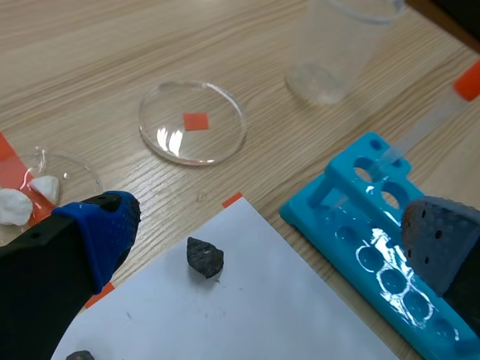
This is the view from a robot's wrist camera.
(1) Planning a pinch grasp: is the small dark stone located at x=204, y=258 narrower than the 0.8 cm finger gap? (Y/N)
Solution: N
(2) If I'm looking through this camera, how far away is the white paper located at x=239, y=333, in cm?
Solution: About 20.7 cm
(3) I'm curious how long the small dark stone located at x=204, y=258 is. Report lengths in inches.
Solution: About 1.1 in
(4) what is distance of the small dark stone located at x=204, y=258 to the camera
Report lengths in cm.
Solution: About 20.9 cm
